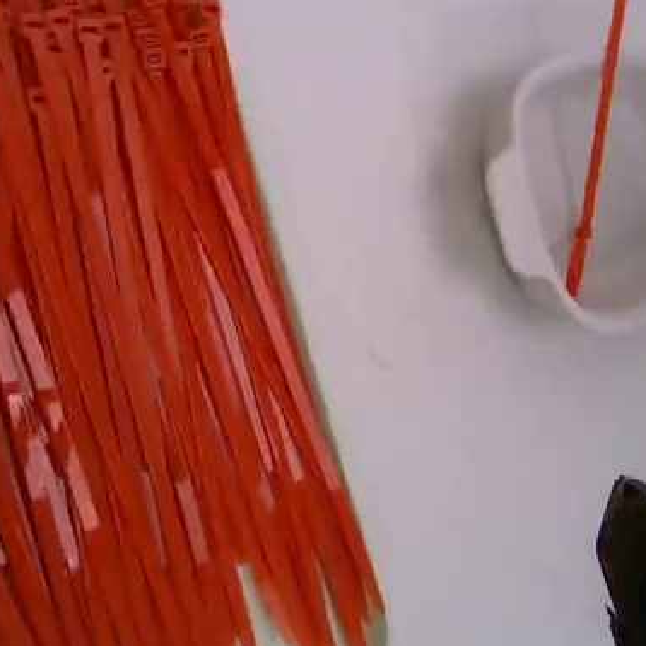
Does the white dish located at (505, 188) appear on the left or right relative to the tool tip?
Right.

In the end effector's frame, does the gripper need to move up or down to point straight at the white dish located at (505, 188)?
Down.

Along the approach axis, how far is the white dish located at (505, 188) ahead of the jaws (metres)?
0.222 metres.

